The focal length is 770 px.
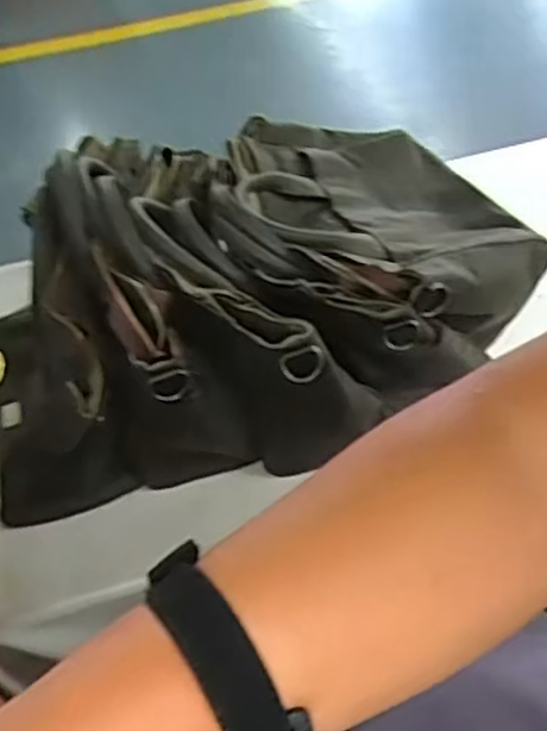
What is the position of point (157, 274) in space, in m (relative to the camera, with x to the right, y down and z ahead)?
(-0.081, -0.063, 0.538)

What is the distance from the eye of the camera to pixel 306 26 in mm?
2373

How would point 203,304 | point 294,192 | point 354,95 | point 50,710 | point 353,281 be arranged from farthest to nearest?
1. point 354,95
2. point 294,192
3. point 353,281
4. point 203,304
5. point 50,710

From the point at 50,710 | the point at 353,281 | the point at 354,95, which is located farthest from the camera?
the point at 354,95

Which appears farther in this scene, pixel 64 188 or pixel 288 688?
pixel 64 188

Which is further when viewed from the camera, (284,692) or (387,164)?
(387,164)

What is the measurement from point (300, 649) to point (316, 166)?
21.88 inches

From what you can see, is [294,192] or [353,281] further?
[294,192]

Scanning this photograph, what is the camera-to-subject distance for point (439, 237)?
2.220 ft

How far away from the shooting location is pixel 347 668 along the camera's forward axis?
0.254 metres

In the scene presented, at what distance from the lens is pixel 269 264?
1.960 ft

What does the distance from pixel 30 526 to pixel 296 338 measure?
282 millimetres

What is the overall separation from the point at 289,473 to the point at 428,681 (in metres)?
0.380

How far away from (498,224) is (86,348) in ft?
1.256

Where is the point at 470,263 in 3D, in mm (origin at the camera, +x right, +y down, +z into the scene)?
(154, -79, 612)

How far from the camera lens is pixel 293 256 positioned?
60.6cm

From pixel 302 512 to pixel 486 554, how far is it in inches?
2.55

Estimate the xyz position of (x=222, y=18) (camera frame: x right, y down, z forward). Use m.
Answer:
(-0.150, -1.023, 2.333)

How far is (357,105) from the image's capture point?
2.700 meters

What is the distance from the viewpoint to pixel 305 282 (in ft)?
1.855

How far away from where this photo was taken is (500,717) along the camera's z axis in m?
0.368

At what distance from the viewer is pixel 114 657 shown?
0.840 feet

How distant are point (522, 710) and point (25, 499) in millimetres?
403
